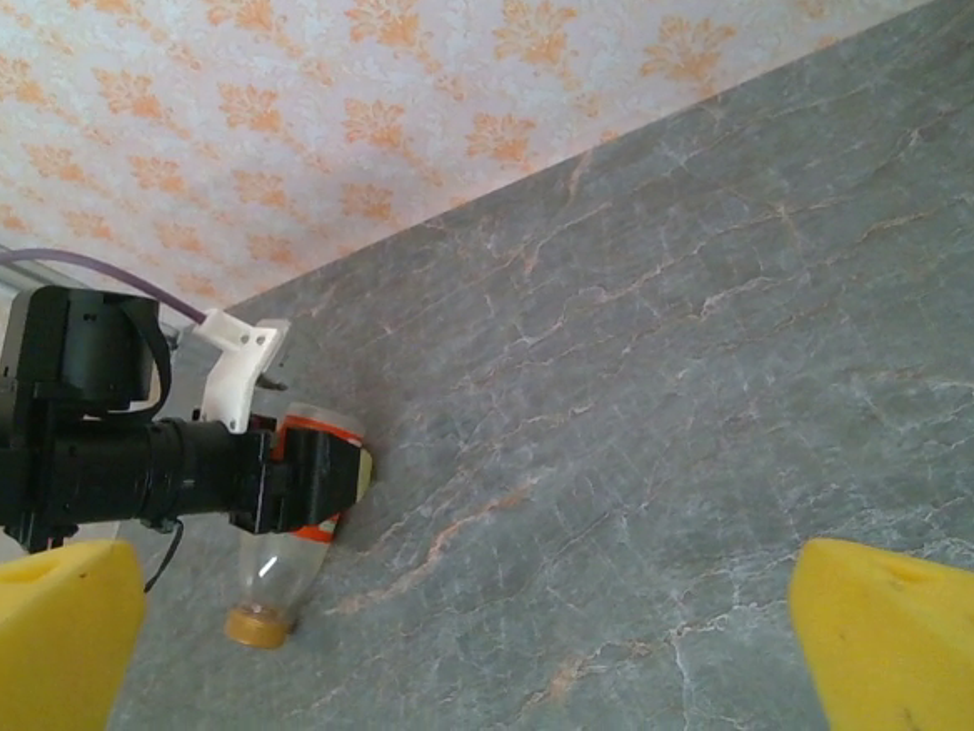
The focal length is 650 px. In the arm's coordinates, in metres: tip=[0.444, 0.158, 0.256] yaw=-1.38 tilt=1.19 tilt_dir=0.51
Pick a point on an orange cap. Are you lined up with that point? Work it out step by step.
Orange cap: pixel (257, 625)
Spot straight below the gripper: (861, 705)
Error right in the image ≈ -0.342 m
Error up in the image ≈ 0.066 m
Image right, in the arm's axes = (cos(yaw), sin(yaw)) = (cos(-1.38), sin(-1.38)) = (0.190, -0.982)
Image up, in the arm's axes = (-sin(yaw), cos(yaw)) = (0.982, 0.190)
Move = error right × image right + error up × image up = -0.342 × (0.190, -0.982) + 0.066 × (0.982, 0.190) = (0.000, 0.348) m
New position = tip + move = (0.444, 0.158) + (0.000, 0.348) = (0.444, 0.506) m
Distance to move = √(0.000² + 0.348²) = 0.348 m
Lined up (within 0.02 m)? 0.348 ≥ 0.02, so no
